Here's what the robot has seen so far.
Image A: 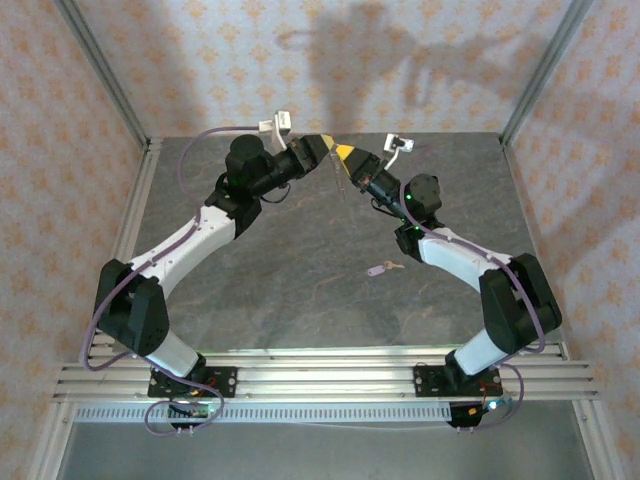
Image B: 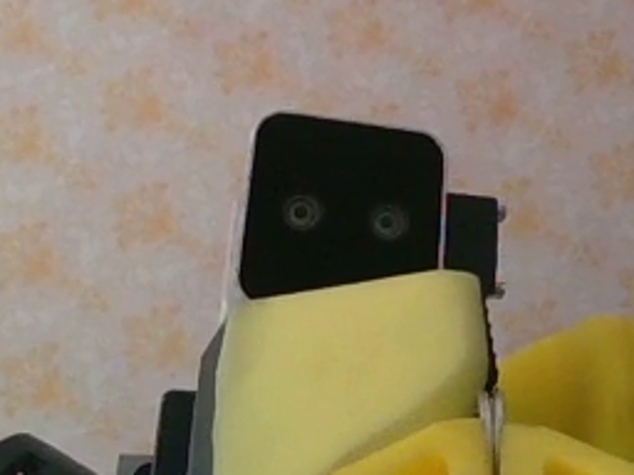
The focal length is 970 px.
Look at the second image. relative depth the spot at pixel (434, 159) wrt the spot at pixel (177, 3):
-60.0 cm
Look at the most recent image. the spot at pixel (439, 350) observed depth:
10.7 cm
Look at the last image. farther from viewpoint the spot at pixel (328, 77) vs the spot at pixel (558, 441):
the spot at pixel (328, 77)
